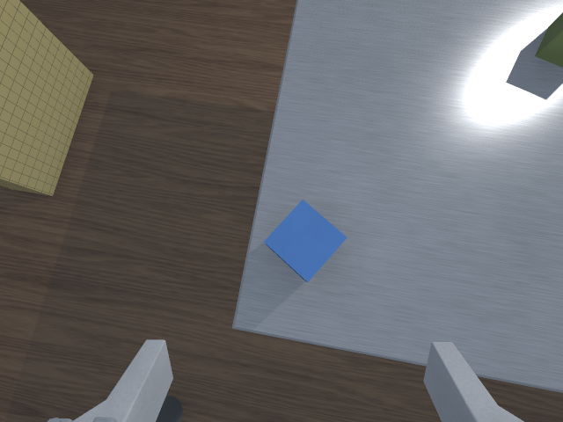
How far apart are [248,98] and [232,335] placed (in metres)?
0.806

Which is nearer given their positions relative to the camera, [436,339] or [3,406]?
[436,339]

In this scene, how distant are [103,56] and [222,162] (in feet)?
2.115

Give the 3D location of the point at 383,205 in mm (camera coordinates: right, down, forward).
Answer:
(81, -5, 246)

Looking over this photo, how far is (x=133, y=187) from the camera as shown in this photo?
41.62 inches

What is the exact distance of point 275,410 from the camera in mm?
894

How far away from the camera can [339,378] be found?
90.5 centimetres

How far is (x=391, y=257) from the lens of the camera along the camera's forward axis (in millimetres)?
237

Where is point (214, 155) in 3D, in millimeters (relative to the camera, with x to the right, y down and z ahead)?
(-234, -195, 1070)

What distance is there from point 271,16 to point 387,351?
128.7 centimetres

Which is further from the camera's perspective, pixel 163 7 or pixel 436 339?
pixel 163 7

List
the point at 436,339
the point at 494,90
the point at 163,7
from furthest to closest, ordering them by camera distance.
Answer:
the point at 163,7, the point at 494,90, the point at 436,339

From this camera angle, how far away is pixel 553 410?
865mm

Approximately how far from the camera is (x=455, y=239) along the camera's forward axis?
0.781ft

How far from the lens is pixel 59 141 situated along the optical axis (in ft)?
3.443

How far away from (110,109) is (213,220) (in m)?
0.577

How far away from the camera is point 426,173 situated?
9.85 inches
